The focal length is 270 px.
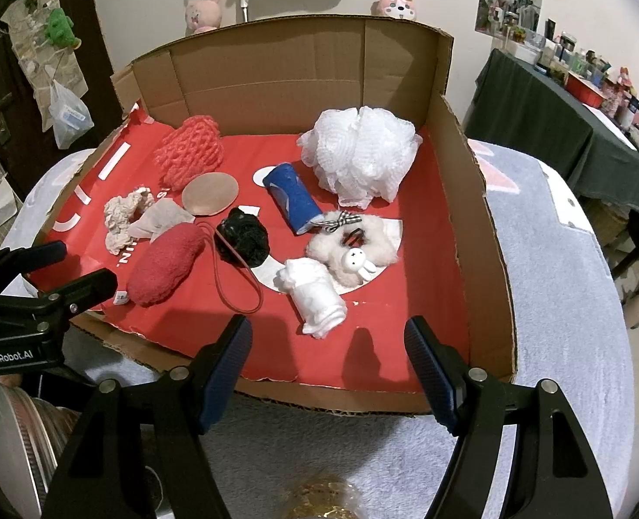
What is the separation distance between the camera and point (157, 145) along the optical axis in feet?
0.875

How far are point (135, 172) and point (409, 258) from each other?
0.976 feet

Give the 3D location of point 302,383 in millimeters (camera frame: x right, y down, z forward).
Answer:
(-10, 72, 144)

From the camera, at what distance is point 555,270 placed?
0.173 meters

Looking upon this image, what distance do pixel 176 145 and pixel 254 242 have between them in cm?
14.0

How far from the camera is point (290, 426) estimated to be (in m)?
0.133

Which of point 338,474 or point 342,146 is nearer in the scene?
point 338,474

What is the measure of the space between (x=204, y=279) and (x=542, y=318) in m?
0.263

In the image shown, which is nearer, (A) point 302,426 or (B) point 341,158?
(A) point 302,426

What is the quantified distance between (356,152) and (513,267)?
6.19 inches

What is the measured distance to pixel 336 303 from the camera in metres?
0.147

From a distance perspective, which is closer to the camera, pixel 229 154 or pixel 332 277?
pixel 332 277

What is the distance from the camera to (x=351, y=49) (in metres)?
0.191

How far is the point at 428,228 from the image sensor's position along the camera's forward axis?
188 millimetres

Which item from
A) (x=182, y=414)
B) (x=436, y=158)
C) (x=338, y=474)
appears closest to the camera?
(x=182, y=414)

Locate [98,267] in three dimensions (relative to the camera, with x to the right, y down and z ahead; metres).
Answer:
(-0.213, 0.010, 0.195)

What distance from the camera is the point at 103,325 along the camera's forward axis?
0.147 meters

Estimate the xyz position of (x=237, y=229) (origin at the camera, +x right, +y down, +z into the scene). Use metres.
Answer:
(-0.053, -0.019, 0.166)

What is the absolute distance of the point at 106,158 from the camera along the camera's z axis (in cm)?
22.0

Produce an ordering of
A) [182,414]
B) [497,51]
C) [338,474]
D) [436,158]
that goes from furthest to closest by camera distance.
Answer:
1. [497,51]
2. [436,158]
3. [338,474]
4. [182,414]

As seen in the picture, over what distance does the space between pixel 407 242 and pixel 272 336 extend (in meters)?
0.118

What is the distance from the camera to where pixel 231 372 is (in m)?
0.086

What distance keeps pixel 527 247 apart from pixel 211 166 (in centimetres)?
31.3
